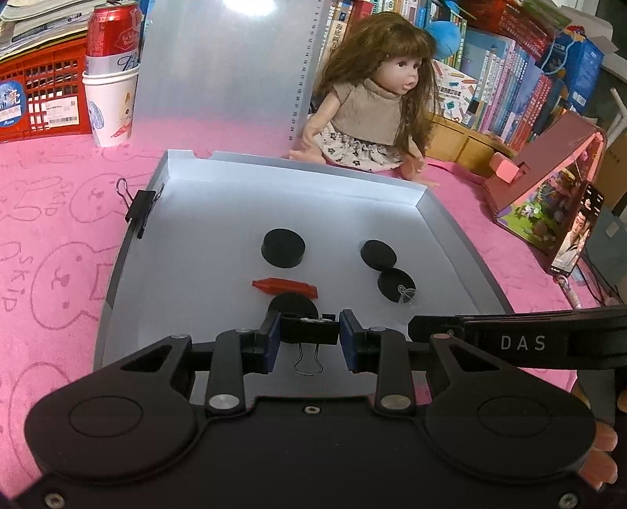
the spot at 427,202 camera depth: 13.1 in
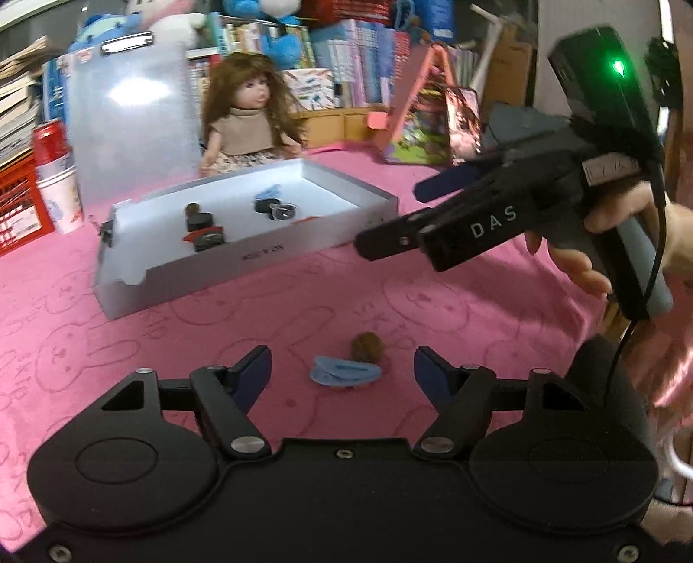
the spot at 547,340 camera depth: 8.1 in
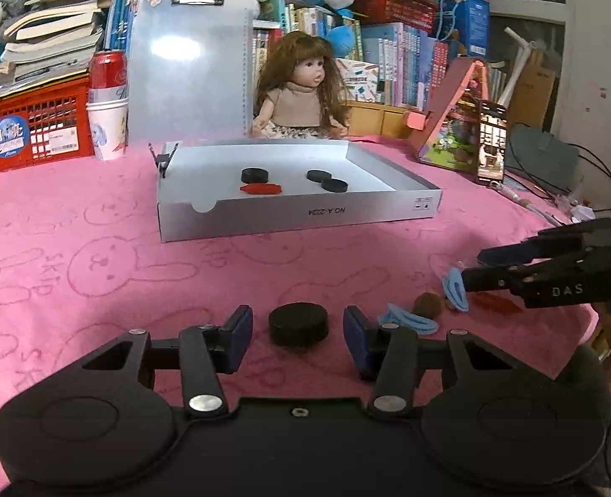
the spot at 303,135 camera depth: 22.3 in
